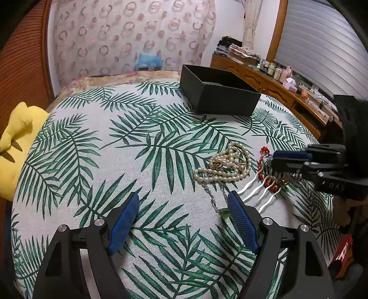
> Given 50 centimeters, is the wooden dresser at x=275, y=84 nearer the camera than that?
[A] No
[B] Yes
A
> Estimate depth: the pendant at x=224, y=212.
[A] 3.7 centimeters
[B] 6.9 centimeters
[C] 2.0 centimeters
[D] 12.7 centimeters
D
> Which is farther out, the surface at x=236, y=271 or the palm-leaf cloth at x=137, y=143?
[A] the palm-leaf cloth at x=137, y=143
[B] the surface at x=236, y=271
A
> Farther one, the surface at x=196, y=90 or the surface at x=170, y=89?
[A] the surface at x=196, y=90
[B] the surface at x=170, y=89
B
